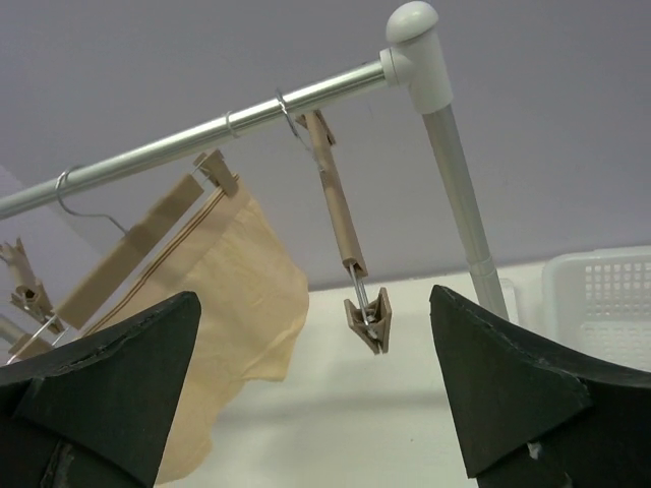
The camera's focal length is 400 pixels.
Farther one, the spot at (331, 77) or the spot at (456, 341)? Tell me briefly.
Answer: Farther: the spot at (331, 77)
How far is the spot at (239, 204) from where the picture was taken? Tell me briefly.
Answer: 462 millimetres.
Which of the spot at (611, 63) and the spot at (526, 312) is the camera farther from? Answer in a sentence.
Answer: The spot at (526, 312) is the more distant one.
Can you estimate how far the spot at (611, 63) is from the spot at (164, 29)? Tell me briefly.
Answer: Estimated: 520 millimetres.
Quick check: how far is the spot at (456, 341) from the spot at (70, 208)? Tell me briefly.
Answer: About 827 millimetres.
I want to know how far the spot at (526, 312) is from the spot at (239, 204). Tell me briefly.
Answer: Approximately 439 millimetres.
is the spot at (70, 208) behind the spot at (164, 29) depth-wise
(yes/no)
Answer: Yes
